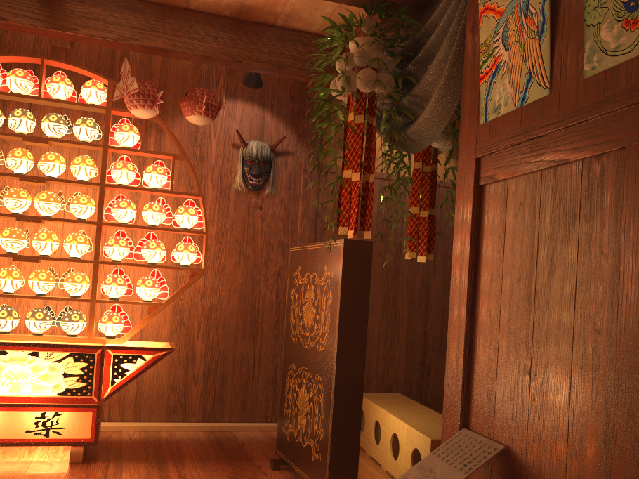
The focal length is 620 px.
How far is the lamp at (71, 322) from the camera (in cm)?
352.5
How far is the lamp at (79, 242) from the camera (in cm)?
352.9
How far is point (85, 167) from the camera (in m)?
3.474
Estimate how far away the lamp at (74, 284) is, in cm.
353.0
